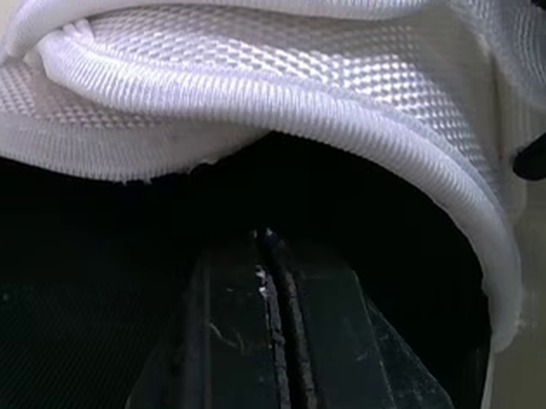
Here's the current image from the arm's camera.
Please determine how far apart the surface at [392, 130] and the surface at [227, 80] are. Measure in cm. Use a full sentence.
In the real scene, the surface at [392, 130] and the surface at [227, 80] are separated by 2.1cm, point to point.
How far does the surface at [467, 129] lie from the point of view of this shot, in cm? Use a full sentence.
In this image, the depth of the surface at [467, 129] is roughly 8.7cm.
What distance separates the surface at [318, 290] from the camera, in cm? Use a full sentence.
The distance between the lens and the surface at [318, 290] is 7.0cm.
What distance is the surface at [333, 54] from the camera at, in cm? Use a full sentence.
The camera's distance to the surface at [333, 54] comes out to 8.7cm.
